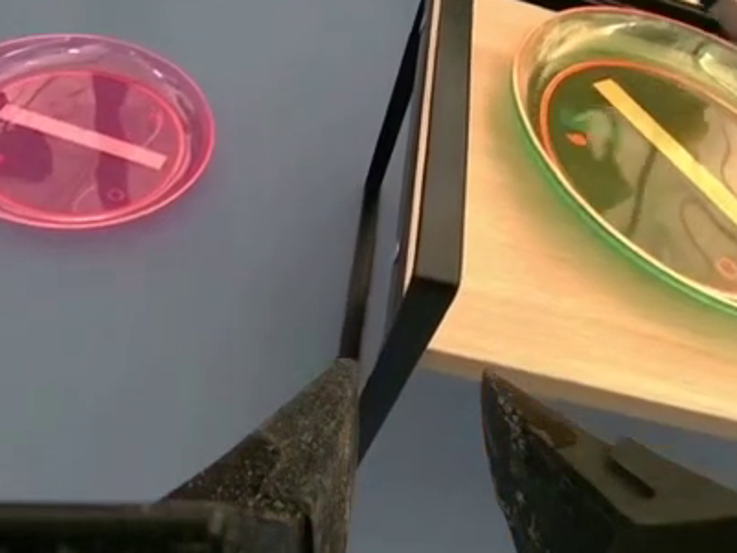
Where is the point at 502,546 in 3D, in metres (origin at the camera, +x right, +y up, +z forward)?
(0.063, -0.126, 0.279)

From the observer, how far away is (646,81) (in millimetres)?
258

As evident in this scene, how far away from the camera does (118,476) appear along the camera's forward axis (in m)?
0.252

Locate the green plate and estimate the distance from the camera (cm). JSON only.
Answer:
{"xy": [710, 155], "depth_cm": 24.2}

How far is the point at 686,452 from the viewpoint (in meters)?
0.331

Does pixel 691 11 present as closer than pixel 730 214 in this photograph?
No

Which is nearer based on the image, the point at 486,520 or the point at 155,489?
the point at 155,489

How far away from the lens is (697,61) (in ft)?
0.871

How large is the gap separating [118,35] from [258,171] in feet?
0.494

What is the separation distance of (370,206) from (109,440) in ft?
0.662

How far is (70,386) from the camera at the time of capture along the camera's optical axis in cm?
26.8

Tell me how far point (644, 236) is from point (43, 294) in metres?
0.269

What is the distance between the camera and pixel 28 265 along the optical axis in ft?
0.969

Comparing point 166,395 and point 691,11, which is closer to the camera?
point 166,395

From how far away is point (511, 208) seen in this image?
19.7 centimetres

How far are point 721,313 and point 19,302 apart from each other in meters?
0.298

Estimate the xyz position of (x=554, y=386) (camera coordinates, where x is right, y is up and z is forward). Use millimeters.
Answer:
(51, -30, 166)

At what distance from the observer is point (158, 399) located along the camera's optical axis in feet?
0.904
